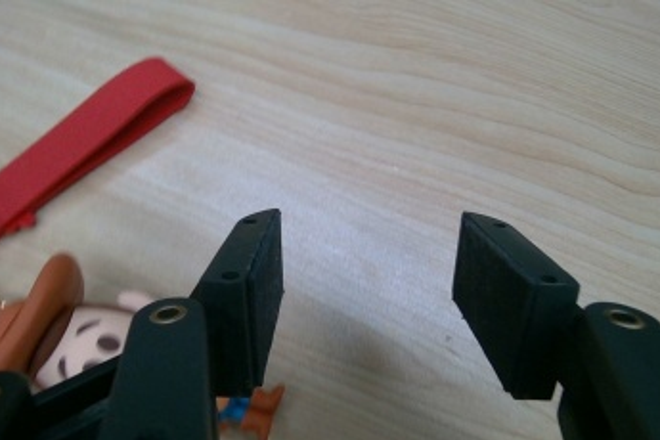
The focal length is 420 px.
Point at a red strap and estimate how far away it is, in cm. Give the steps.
Location: (75, 144)
Edge pixels: (52, 130), (86, 173)
Size in pixels = √((86 − 52)² + (173 − 130)²) = 55 px
True size ≈ 1.7 cm
Distance = focal length × true size / size in pixels = 420 × 1.7 / 55 = 13.0 cm
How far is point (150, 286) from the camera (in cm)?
12.9
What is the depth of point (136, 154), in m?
0.147
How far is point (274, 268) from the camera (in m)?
0.096
